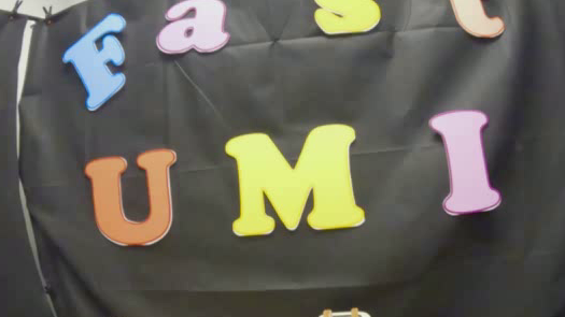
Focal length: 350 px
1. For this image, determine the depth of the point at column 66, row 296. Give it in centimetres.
92.7 cm
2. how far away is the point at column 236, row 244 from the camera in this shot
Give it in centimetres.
90.4 cm
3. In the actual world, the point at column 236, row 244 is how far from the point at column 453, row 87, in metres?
0.795 m
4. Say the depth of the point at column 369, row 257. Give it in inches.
33.2 in
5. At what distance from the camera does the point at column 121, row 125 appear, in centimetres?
98.4 cm
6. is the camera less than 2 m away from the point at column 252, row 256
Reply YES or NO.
YES
